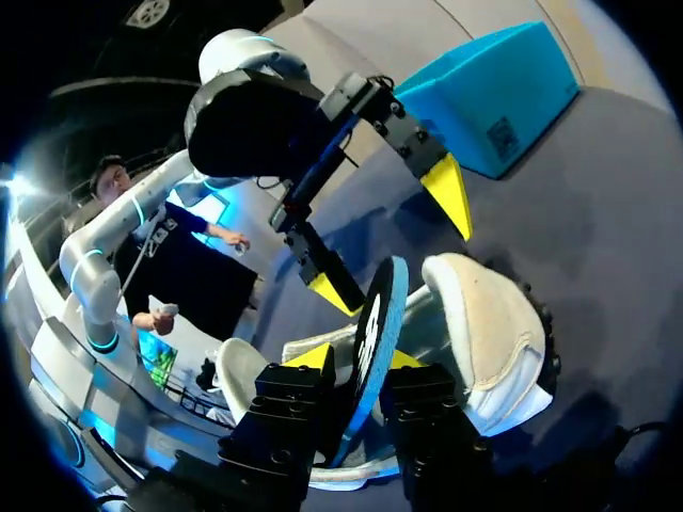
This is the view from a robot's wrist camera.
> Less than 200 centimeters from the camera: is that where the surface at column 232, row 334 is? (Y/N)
Y.
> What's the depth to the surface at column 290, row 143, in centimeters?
12.9 centimeters.
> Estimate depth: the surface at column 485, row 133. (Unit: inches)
7.6 inches.
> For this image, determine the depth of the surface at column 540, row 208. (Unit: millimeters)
163 millimeters.
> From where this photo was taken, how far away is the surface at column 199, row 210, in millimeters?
1592 millimeters.
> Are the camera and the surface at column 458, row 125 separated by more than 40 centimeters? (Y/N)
N.
